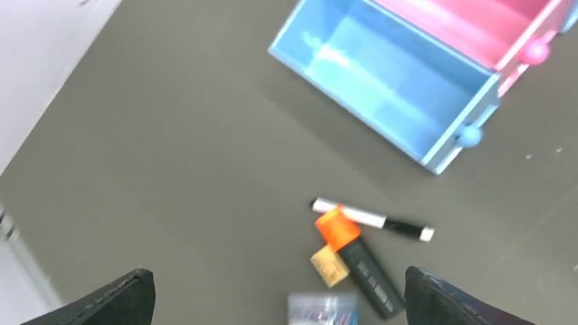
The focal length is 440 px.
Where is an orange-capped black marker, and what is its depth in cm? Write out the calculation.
Location: (341, 233)
Edges: (327, 212), (397, 314)
Size in the image = sqrt((397 - 327)**2 + (314 - 212)**2) = 124 px
True size ~ 10.5 cm
Depth = focal length * true size / size in the image = 440 * 10.5 / 124 = 37.3 cm
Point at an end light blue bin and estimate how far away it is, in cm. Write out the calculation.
Location: (427, 98)
Edges: (293, 13), (480, 133)
Size in the image = sqrt((480 - 293)**2 + (133 - 13)**2) = 222 px
True size ~ 17.9 cm
Depth = focal length * true size / size in the image = 440 * 17.9 / 222 = 35.5 cm
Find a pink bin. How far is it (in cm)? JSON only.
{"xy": [498, 9], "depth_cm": 35.9}
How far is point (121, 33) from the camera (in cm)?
52.7
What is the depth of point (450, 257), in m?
0.360
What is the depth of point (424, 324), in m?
0.128
